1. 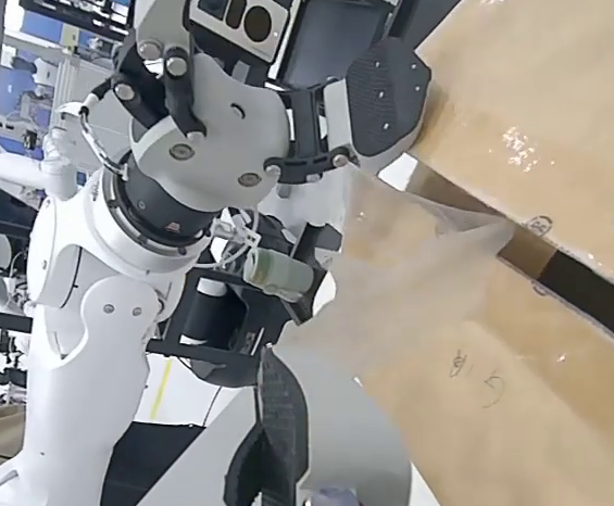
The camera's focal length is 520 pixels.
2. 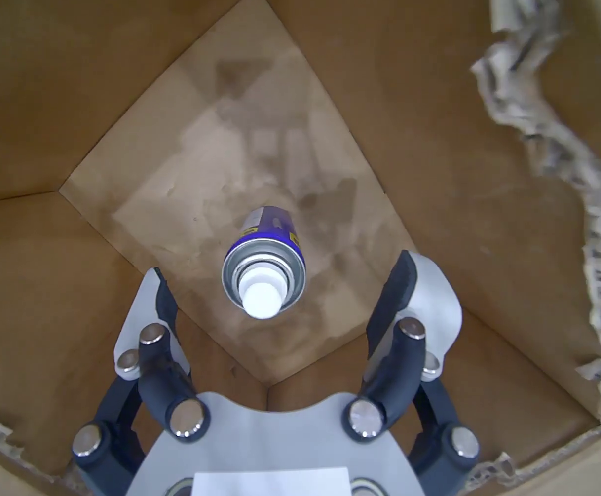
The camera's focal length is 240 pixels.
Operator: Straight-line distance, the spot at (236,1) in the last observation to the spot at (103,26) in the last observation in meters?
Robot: roughly 0.099 metres
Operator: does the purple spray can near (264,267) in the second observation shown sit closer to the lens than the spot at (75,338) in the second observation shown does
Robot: Yes
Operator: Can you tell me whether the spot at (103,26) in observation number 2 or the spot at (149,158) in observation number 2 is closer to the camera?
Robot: The spot at (103,26) in observation number 2 is the nearer one.
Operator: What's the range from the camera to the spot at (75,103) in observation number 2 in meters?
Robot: Somewhere near 0.125 metres.
